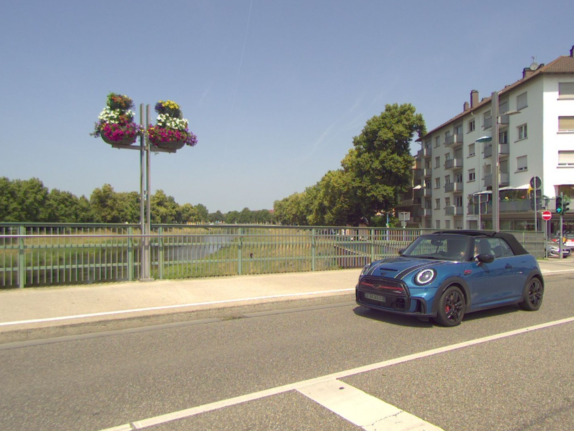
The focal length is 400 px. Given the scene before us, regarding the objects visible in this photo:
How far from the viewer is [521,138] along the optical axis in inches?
1516

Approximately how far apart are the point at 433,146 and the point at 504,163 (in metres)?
17.4

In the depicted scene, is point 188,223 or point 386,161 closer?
point 188,223

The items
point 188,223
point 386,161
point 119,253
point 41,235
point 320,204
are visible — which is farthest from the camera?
point 320,204

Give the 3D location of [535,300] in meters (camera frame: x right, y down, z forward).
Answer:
(4.80, 1.58, 7.95)

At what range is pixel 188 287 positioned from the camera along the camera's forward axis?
8.30 m

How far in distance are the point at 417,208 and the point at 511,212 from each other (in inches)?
856

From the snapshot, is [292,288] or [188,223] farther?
[188,223]

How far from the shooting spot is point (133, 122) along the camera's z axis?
8.97 m

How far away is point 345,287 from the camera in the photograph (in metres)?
8.91

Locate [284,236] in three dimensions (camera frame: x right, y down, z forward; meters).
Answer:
(-0.08, 0.56, 11.55)

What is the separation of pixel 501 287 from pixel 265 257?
5935mm

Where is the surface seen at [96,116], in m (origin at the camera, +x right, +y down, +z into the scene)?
(-4.23, -2.12, 8.87)

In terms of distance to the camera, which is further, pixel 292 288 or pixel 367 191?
pixel 367 191

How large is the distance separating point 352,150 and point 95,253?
55106 mm

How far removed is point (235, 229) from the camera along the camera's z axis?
10630mm

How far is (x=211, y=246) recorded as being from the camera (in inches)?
407

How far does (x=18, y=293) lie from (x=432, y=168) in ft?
190

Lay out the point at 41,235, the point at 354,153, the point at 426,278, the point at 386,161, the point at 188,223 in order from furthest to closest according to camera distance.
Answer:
the point at 354,153
the point at 386,161
the point at 188,223
the point at 41,235
the point at 426,278

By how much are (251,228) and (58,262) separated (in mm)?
4756

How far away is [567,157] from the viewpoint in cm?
3608

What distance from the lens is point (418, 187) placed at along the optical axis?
6145 centimetres

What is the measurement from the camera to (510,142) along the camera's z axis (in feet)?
132
